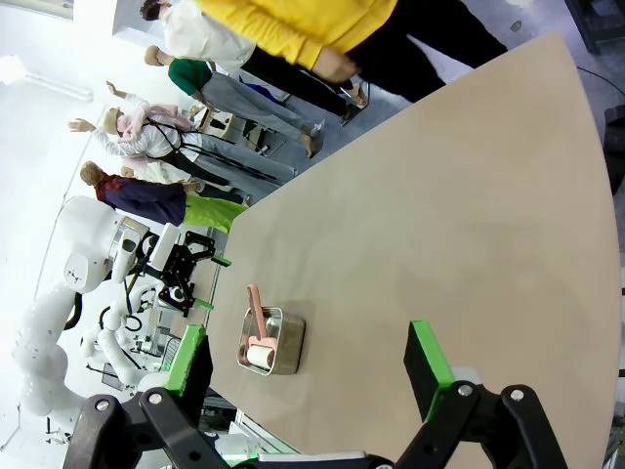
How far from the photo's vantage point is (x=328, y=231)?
0.681 m

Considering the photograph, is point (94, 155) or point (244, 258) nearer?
point (244, 258)

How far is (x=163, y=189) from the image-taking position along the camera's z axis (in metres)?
2.114

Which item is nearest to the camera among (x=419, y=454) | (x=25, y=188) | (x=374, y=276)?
(x=419, y=454)

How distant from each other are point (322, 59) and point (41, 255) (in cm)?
349.6

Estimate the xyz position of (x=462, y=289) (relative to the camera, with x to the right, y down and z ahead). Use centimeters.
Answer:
(17.0, 5.6, 38.0)

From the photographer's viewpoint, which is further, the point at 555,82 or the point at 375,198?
the point at 375,198

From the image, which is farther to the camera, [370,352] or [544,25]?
[544,25]

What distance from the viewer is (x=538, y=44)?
1.169ft

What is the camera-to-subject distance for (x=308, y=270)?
0.697 meters

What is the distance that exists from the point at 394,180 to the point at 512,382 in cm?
36.2

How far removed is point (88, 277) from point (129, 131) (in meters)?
1.511

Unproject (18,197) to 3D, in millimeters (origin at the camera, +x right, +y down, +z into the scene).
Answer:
(-3042, -441, 2711)

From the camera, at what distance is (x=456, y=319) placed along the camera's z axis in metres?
0.373

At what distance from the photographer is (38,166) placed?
9.357ft

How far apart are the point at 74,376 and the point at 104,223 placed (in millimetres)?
3364

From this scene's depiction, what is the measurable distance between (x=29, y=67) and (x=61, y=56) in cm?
48.9

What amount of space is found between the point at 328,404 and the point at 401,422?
0.156 metres

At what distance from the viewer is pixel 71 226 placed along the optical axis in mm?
534

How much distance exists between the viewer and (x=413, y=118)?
558mm

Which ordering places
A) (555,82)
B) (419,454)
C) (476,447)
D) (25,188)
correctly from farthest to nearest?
(25,188) > (555,82) > (476,447) > (419,454)

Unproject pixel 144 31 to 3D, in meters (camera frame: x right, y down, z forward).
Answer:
(-1.706, -2.099, 2.834)

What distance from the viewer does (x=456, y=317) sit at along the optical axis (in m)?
0.374
